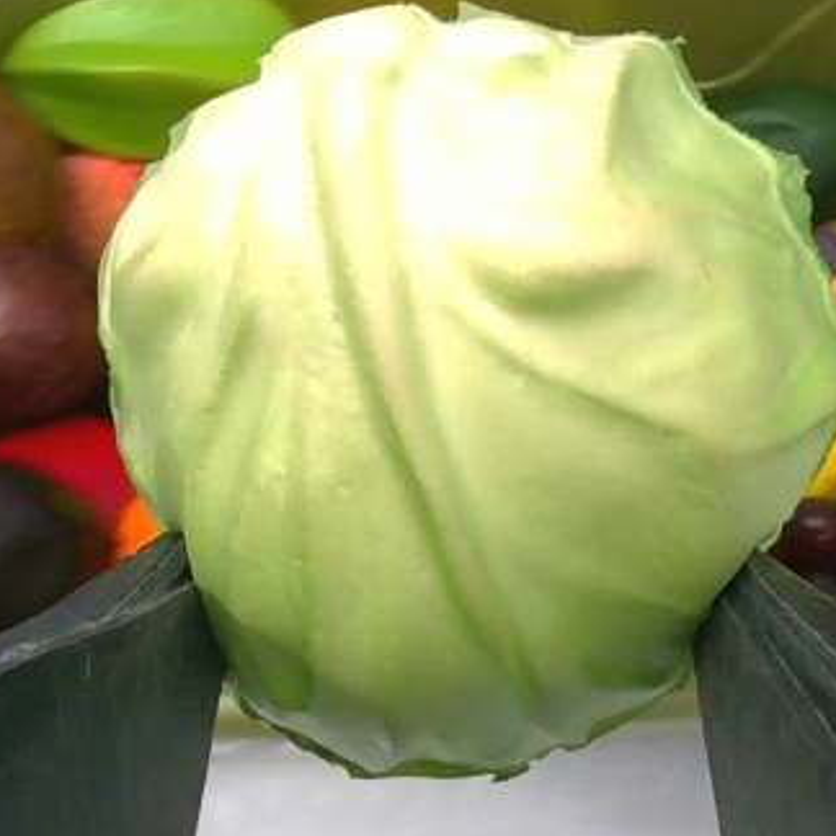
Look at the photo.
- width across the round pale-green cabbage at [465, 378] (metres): 0.08
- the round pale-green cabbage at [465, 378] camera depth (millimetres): 107
